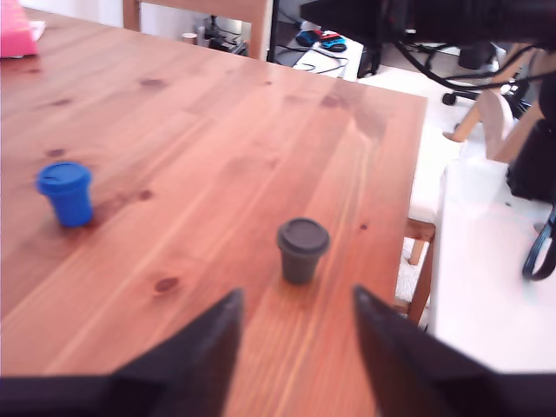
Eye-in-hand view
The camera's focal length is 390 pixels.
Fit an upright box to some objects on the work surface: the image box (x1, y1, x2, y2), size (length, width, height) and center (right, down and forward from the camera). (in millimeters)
1. dark gray cup: [277, 217, 330, 284], [32, 31, 42], [15, 35, 271] mm

